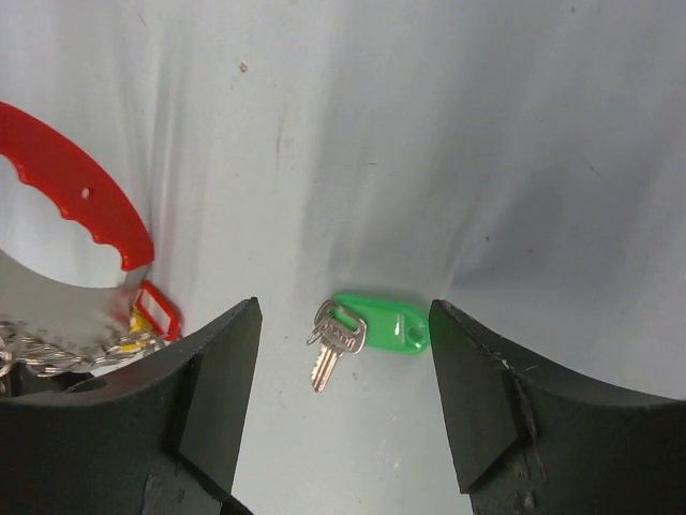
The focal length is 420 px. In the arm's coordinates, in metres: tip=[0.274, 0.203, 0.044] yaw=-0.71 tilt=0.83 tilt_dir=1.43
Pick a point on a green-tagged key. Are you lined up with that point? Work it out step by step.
Green-tagged key: at (397, 326)
Spot straight below the gripper: (383, 286)
Error right in the image ≈ 0.007 m
Error up in the image ≈ -0.015 m
Image right, in the arm's axes = (cos(yaw), sin(yaw)) = (cos(-0.71), sin(-0.71)) = (0.758, -0.652)
Image up, in the arm's axes = (-sin(yaw), cos(yaw)) = (0.652, 0.758)
Move = error right · image right + error up · image up = 0.007 · (0.758, -0.652) + (-0.015) · (0.652, 0.758) = (-0.004, -0.016) m
Target = tip + move = (0.274, 0.203) + (-0.004, -0.016) = (0.270, 0.187) m
Distance to move = √((-0.004)² + (-0.016)²) = 0.016 m
Lined up (within 0.02 m)? 0.016 < 0.02, so yes
